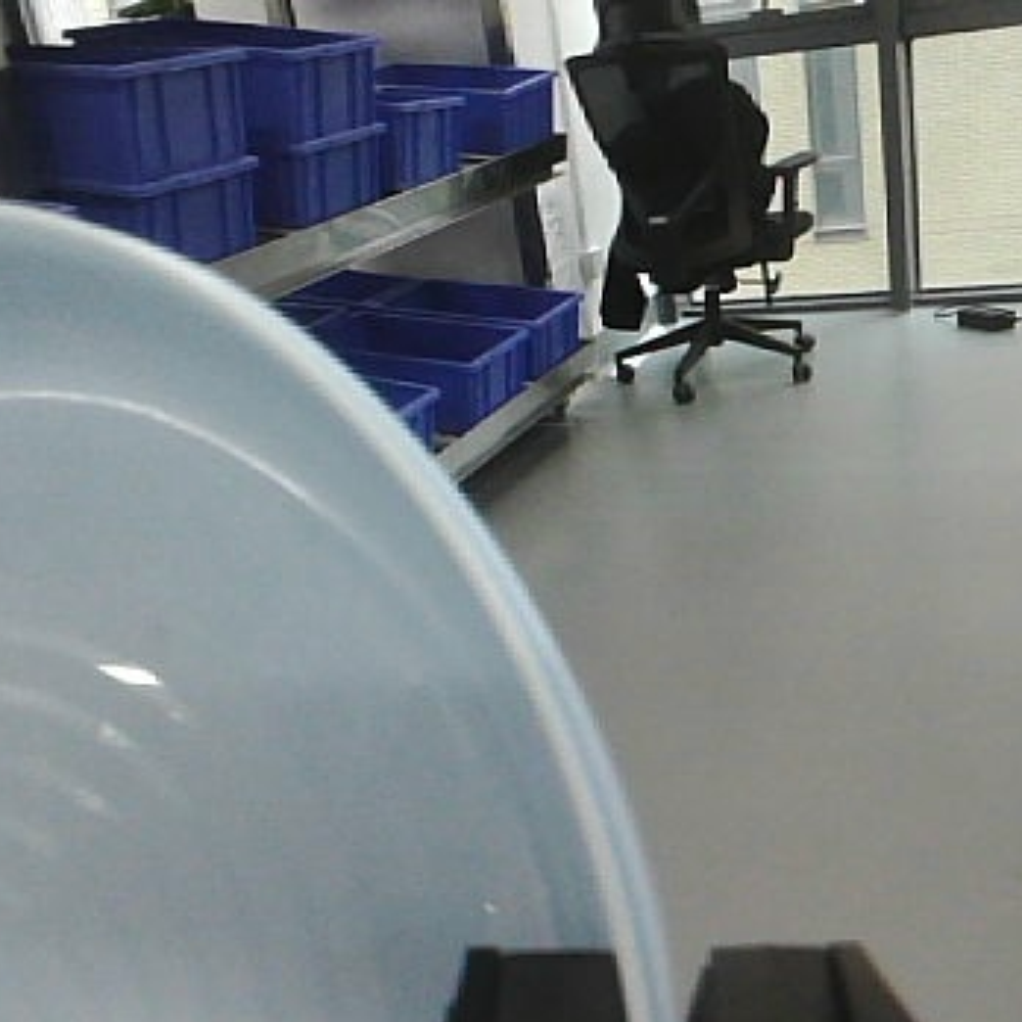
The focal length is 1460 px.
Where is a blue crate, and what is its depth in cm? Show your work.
Pixel: (321, 177)
Endpoints: (311, 143), (329, 214)
Size in the image = sqrt((329 - 311)^2 + (214 - 143)^2) = 73 px
Actual size ≈ 12.9 cm
Distance = focal length * actual size / size in the image = 1460 * 12.9 / 73 = 258.0 cm
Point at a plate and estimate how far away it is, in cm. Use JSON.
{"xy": [151, 720], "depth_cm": 19.3}
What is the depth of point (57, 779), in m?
0.199
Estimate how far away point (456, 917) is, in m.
0.184
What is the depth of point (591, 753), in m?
0.143
